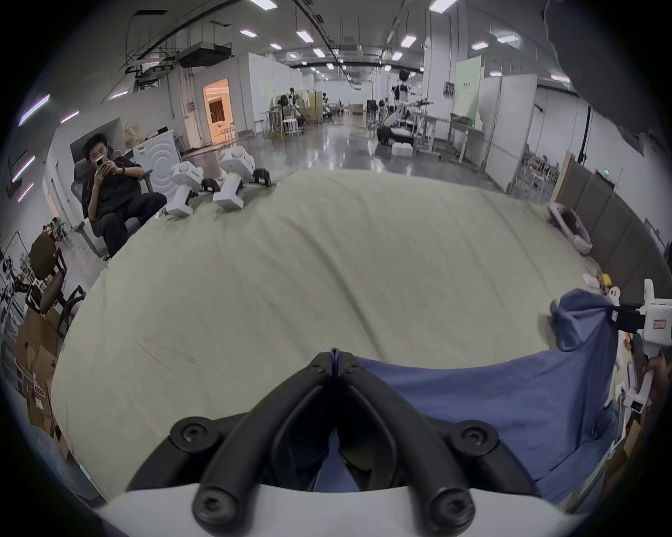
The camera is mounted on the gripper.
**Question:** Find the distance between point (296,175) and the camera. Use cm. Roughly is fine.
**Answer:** 71 centimetres.

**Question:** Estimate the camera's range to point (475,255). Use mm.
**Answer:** 381 millimetres.

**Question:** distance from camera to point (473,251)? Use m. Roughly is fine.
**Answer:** 0.39 metres.

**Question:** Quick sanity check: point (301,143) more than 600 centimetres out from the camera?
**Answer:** Nope.

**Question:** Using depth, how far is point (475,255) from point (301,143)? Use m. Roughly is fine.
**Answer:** 4.23 metres.

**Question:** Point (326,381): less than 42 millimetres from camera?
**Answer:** Nope.

